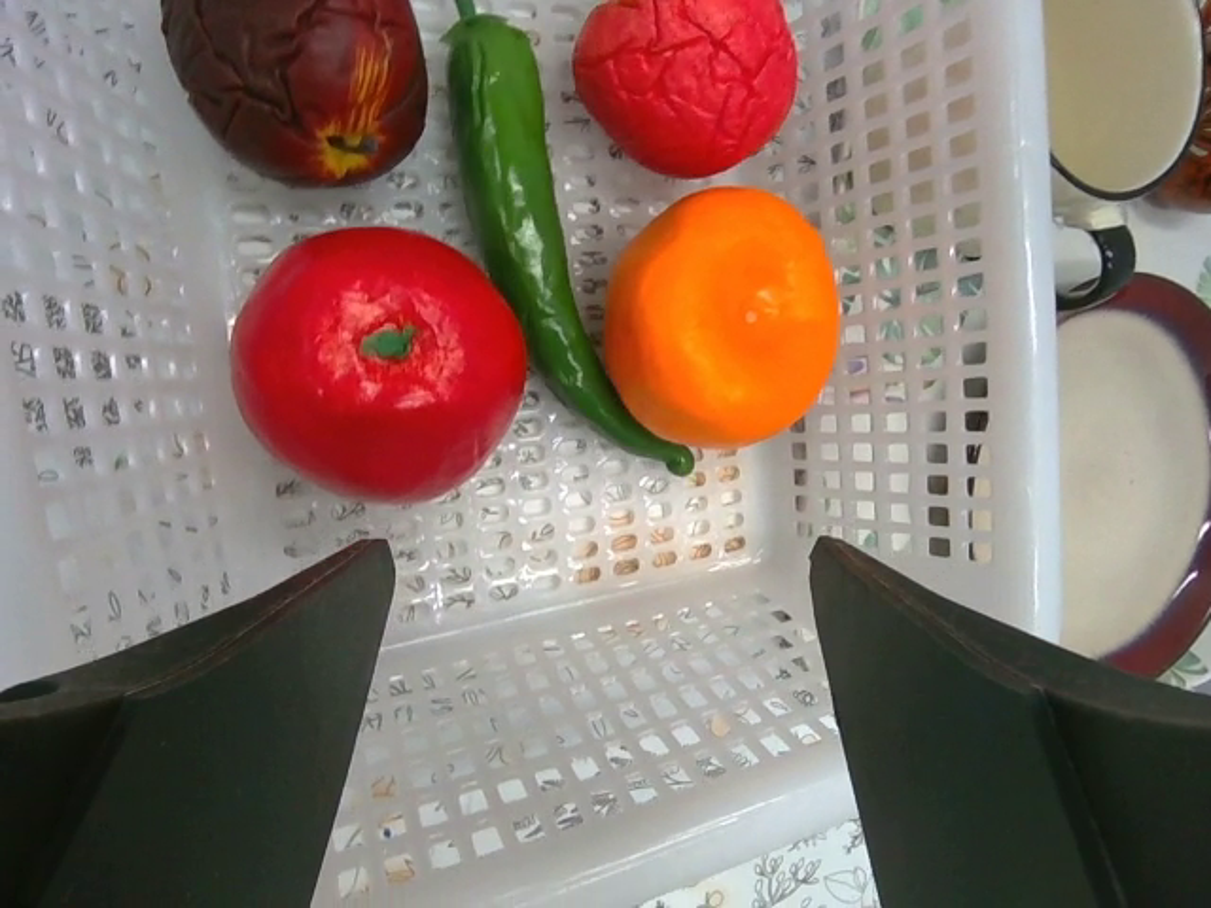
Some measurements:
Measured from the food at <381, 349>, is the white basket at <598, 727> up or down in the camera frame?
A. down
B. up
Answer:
A.
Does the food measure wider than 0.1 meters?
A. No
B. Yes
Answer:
A.
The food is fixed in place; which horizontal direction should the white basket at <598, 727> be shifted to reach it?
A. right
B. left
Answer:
B.
